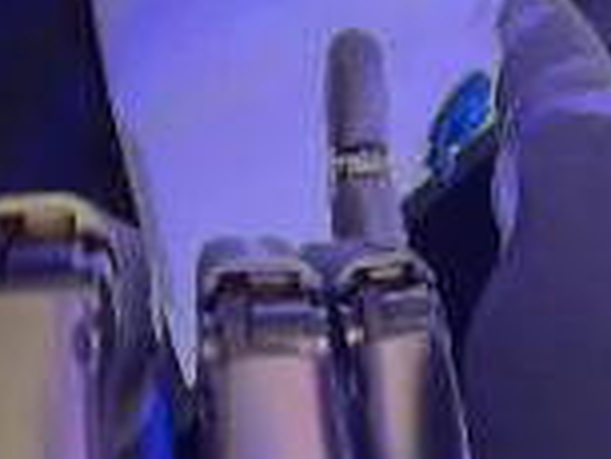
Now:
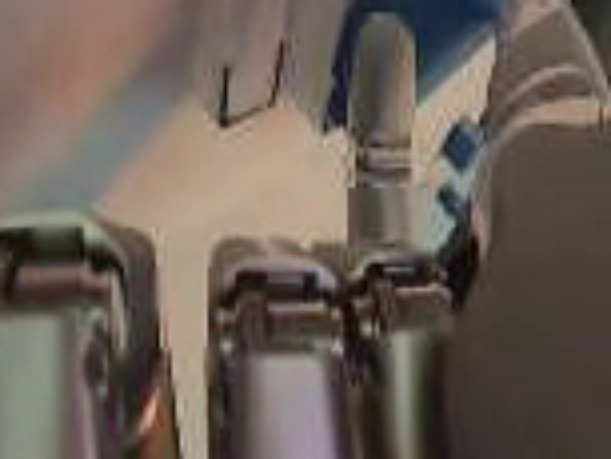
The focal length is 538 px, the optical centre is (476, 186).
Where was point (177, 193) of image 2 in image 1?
out of view
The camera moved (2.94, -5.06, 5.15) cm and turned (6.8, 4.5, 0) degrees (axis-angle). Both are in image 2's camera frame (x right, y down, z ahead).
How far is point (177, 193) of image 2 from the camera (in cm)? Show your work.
In image 1: out of view, so can't triangulate
Estimated depth ≈ 14.7 cm
